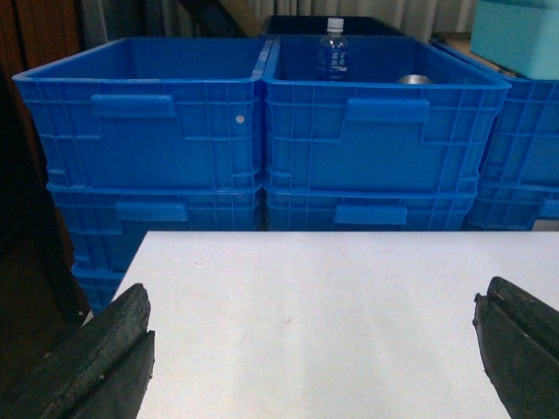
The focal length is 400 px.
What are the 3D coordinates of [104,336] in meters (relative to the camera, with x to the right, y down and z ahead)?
(-0.035, 0.026, 0.081)

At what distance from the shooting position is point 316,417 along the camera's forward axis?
13.36 inches

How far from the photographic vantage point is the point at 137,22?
3.560 ft

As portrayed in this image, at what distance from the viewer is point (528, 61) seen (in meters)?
0.52

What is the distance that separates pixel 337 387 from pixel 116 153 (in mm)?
407

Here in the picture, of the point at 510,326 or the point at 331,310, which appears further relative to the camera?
the point at 331,310

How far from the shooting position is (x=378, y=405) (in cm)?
34.9

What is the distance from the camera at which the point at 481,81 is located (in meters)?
0.56

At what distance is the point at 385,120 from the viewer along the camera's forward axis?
50.8 cm

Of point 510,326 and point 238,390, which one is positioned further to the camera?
point 238,390

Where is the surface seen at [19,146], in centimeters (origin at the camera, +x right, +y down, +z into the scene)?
(-59.5, -14.4, 91.3)

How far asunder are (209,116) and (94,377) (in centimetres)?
46.5

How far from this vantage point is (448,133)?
20.93 inches

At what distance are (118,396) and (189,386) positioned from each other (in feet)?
1.01

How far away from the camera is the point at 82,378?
0.246ft

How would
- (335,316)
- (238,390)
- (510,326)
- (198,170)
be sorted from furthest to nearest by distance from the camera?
(198,170), (335,316), (238,390), (510,326)

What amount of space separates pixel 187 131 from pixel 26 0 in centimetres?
58.3

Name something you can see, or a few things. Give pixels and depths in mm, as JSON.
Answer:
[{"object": "white table", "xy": [323, 299], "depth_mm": 466}]
